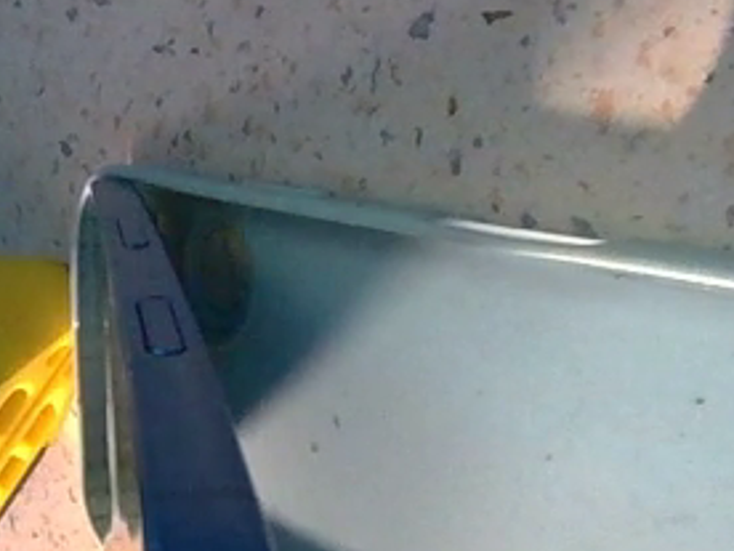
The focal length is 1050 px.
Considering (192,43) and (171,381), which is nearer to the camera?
(171,381)

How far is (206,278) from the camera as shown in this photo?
177mm

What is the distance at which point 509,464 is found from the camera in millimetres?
136

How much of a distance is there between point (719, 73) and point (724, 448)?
39 millimetres

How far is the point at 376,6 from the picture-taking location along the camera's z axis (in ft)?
0.485

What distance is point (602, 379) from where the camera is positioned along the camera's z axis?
0.125 m

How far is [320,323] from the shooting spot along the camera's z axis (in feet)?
0.520

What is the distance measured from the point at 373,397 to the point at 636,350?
0.042 metres

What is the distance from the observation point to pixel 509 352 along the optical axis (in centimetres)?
13.5

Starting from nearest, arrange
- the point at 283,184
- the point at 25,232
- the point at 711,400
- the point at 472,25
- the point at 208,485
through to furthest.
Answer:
the point at 208,485 → the point at 711,400 → the point at 472,25 → the point at 283,184 → the point at 25,232

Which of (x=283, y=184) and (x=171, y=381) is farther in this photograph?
(x=283, y=184)

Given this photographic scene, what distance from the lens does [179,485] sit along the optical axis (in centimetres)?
7.0

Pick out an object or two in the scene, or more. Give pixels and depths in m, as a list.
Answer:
- blue phone [203,541]: 0.065 m
- pale grey-blue phone case [634,512]: 0.123 m

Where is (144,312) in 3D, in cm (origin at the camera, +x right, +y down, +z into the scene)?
(-2.1, 0.4, 9.7)

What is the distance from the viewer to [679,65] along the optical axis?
118mm

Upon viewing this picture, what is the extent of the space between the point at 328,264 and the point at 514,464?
0.137ft

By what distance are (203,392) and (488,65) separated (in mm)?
69

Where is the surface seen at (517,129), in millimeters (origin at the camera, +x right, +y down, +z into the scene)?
(18, -17, 132)
